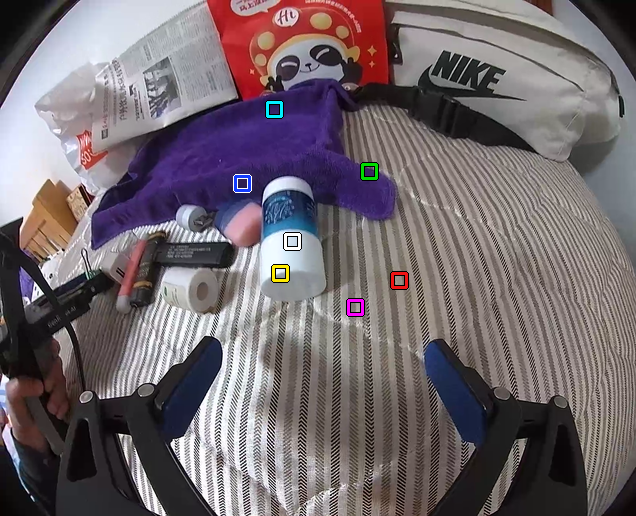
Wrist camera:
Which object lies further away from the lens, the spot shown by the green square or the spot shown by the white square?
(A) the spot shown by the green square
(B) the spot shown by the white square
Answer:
(A)
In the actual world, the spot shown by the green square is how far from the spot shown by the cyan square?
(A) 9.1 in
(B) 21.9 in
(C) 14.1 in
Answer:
(A)
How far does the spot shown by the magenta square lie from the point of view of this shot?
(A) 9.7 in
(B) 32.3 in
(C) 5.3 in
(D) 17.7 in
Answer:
(C)
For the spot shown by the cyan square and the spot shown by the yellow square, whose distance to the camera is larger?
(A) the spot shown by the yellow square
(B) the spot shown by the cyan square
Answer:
(B)
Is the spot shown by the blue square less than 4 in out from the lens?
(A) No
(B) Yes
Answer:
(A)
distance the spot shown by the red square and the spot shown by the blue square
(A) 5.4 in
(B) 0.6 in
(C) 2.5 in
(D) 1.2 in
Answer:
(A)
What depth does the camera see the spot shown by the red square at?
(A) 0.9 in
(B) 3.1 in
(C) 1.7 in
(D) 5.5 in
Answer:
(D)
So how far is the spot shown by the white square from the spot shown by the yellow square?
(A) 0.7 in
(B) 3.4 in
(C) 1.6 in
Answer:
(A)
